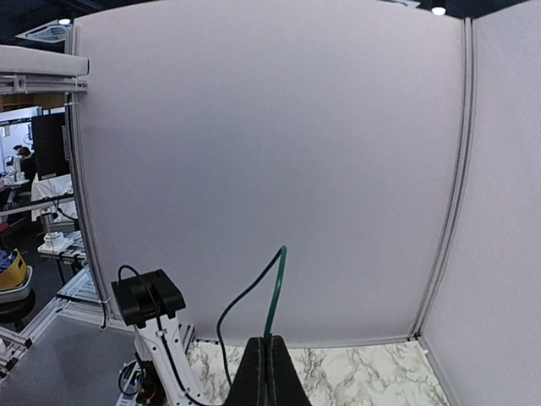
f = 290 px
Checking: how far is the surface at (345, 172) from my camera right now? Round it.
about 27in
Which is the more distant of the surface at (467, 112) and the surface at (111, 310)?
the surface at (111, 310)
how far between the surface at (259, 260) and the surface at (345, 172)
Round it.
about 12in
